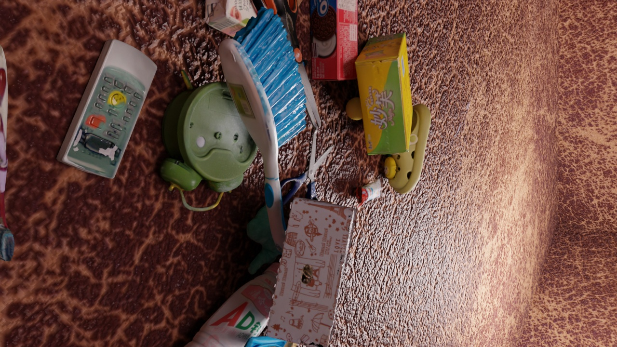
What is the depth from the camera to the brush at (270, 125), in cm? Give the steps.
Edges: (221, 42), (283, 248)
Actual size across the line of sight ~ 26.5 cm
Size in the image = sqrt((283 - 221)**2 + (248 - 42)**2) = 215 px
Focal length ~ 440 px
Depth = focal length * actual size / size in the image = 440 * 26.5 / 215 = 54.2 cm
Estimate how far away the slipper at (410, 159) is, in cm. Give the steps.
Edges: (417, 104), (397, 193)
Actual size across the line of sight ~ 18.9 cm
Size in the image = sqrt((417 - 397)**2 + (193 - 104)**2) = 91 px
Depth = focal length * actual size / size in the image = 440 * 18.9 / 91 = 91.4 cm
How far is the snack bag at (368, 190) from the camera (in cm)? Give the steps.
Edges: (357, 197), (381, 186)
Actual size across the line of sight ~ 5.3 cm
Size in the image = sqrt((381 - 357)**2 + (197 - 186)**2) = 26 px
Depth = focal length * actual size / size in the image = 440 * 5.3 / 26 = 89.7 cm
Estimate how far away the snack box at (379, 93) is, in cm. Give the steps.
Edges: (379, 36), (391, 154)
Actual size across the line of sight ~ 20.5 cm
Size in the image = sqrt((391 - 379)**2 + (154 - 36)**2) = 119 px
Depth = focal length * actual size / size in the image = 440 * 20.5 / 119 = 75.8 cm
